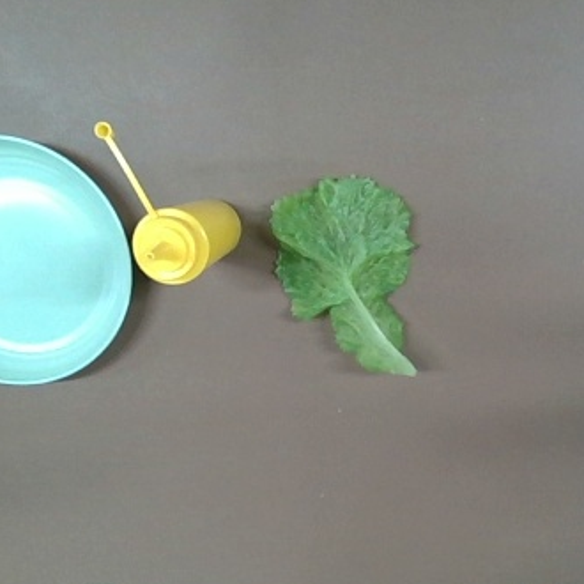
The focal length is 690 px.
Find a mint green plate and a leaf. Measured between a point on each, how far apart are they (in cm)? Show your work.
Mint green plate: at (0, 241), depth: about 55.5 cm
Leaf: at (347, 248), depth: about 54.8 cm
Gap in the image plane: about 28.4 cm
Depth gap = 55.5 - 54.8 = 0.7 cm
Distance = sqrt(gap in the image plane^2 + depth gap^2) = sqrt(28.4^2 + 0.7^2) = 28.4 cm
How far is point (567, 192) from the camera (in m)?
0.559
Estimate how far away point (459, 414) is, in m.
0.608
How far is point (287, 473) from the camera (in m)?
0.619
